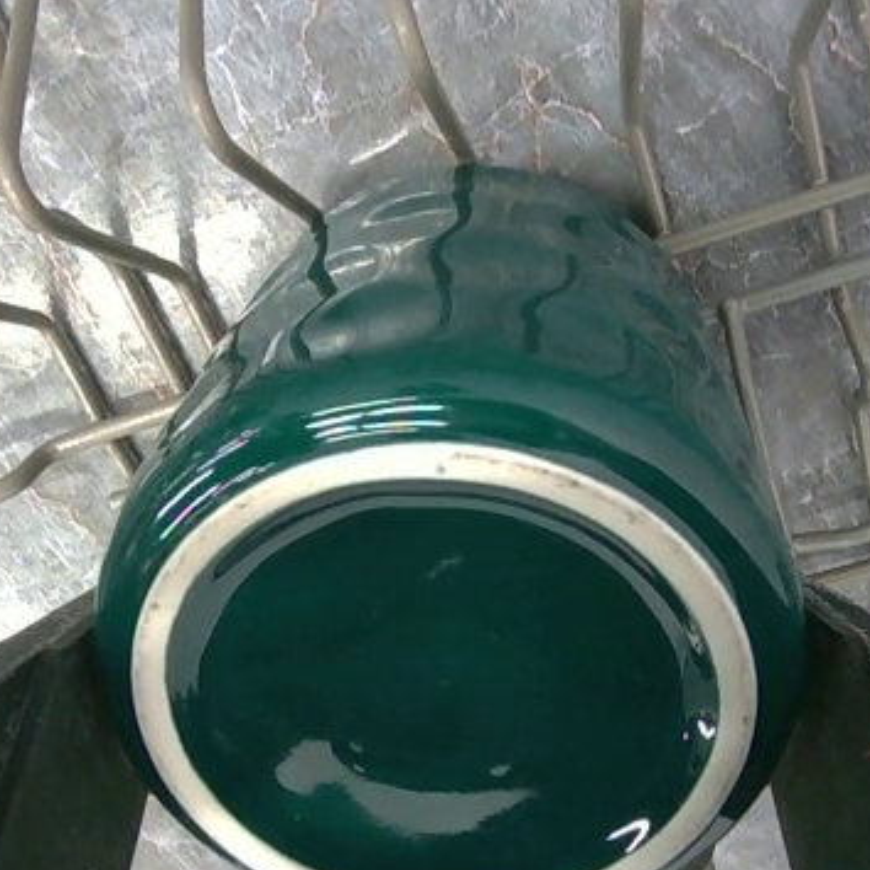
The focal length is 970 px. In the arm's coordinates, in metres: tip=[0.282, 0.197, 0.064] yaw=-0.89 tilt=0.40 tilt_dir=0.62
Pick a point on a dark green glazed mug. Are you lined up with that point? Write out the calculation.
Dark green glazed mug: at (450, 600)
Where the gripper would land: (458, 583)
Offset right in the image ≈ -0.001 m
Offset up in the image ≈ 0.021 m
Image right, in the arm's axes = (cos(yaw), sin(yaw)) = (cos(-0.89), sin(-0.89)) = (0.629, -0.777)
Image up, in the arm's axes = (-sin(yaw), cos(yaw)) = (0.777, 0.629)
Move = offset right · image right + offset up · image up = -0.001 · (0.629, -0.777) + 0.021 · (0.777, 0.629) = (0.016, 0.014) m
New position = tip + move = (0.282, 0.197) + (0.016, 0.014) = (0.298, 0.211) m
Length of the move = √(0.016² + 0.014²) = 0.021 m
Lined up (within 0.02 m)? 0.021 ≥ 0.02, so no
